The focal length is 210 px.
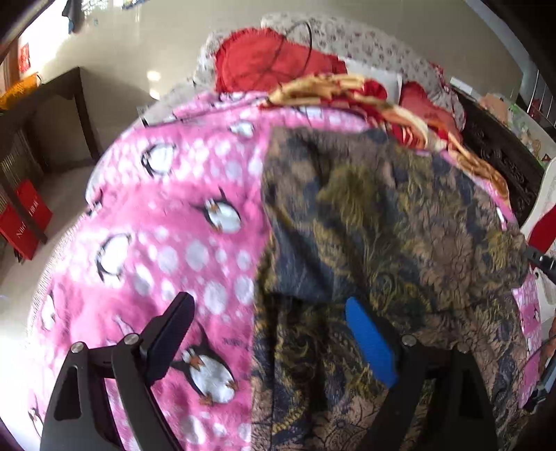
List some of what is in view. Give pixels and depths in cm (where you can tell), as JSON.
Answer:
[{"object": "red box", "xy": [15, 236]}, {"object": "small dark garment", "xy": [382, 226], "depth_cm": 19.1}, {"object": "dark wooden table", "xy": [70, 84]}, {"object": "dark carved headboard", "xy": [493, 152]}, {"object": "pink penguin-print blanket", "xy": [166, 243], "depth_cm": 16.3}]

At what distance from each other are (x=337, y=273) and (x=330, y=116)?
0.816 ft

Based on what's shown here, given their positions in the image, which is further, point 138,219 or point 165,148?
point 165,148

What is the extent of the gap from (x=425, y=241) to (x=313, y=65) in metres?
0.628

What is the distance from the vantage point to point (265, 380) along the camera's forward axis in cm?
12.0

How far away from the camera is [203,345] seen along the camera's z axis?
135 millimetres

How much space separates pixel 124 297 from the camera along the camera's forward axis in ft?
0.438

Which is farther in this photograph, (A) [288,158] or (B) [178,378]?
(A) [288,158]

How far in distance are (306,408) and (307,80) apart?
0.446 m

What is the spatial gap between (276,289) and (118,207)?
0.661 feet

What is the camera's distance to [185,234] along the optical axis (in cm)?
17.2

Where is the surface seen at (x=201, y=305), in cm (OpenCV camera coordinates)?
(-5.1, 5.1, 15.0)

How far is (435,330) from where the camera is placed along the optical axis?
0.491ft

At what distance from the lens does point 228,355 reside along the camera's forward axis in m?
0.136

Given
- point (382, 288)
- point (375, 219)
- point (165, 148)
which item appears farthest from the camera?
point (165, 148)

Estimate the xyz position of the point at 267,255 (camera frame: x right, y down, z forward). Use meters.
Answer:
(-0.001, 0.014, 0.166)

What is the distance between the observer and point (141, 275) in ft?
0.479

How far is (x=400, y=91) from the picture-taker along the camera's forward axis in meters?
0.585
